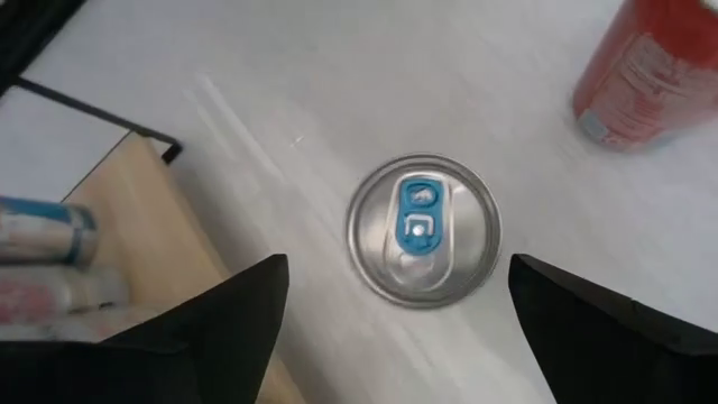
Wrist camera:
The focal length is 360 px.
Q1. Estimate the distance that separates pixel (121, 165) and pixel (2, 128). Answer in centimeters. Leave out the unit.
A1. 26.4

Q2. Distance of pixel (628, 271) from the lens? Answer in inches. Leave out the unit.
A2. 8.4

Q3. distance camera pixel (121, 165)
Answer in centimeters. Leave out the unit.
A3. 28.1

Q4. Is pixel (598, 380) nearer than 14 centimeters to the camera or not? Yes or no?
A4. yes

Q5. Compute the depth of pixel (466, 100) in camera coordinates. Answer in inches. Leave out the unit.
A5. 10.1

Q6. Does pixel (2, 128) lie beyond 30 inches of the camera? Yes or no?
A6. no

